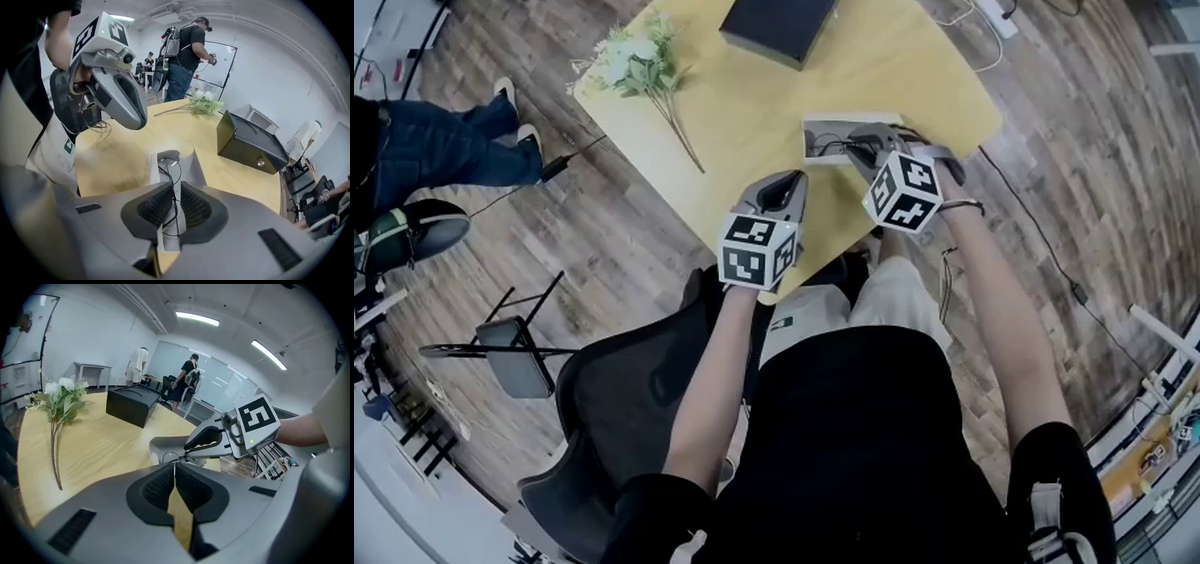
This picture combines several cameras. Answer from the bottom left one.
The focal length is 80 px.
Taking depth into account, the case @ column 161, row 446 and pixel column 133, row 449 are 75 millimetres apart.
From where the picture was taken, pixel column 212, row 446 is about 165 millimetres away.
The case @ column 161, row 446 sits 221 millimetres from the camera.
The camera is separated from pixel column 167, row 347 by 2764 millimetres.
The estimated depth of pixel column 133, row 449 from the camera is 186 millimetres.
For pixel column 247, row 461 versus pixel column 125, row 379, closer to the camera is pixel column 247, row 461.
